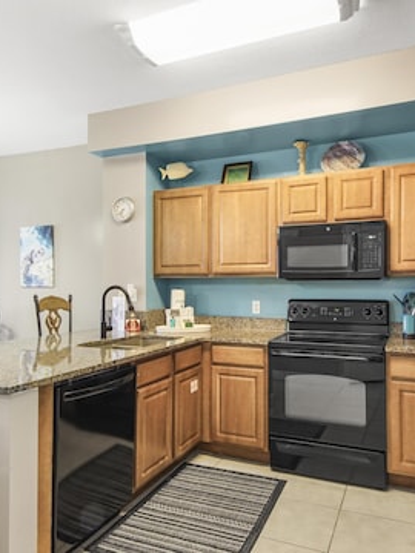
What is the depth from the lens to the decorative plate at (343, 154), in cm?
337.7
